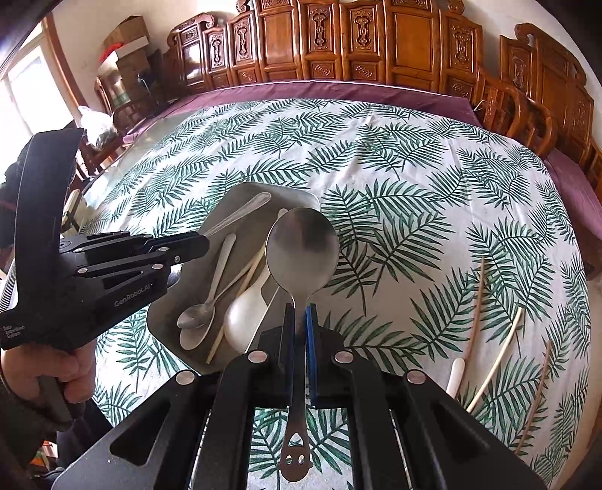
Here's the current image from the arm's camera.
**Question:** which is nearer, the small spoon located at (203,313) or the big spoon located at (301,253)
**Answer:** big spoon

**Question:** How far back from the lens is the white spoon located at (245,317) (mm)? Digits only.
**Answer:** 207

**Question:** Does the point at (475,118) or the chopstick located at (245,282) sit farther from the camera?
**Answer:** point at (475,118)

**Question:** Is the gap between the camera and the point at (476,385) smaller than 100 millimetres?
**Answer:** no

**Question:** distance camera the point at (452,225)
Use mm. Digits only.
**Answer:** 255

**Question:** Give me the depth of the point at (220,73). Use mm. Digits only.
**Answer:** 1103

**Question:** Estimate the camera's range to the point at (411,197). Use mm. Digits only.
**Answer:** 291

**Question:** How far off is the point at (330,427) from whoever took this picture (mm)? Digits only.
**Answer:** 165

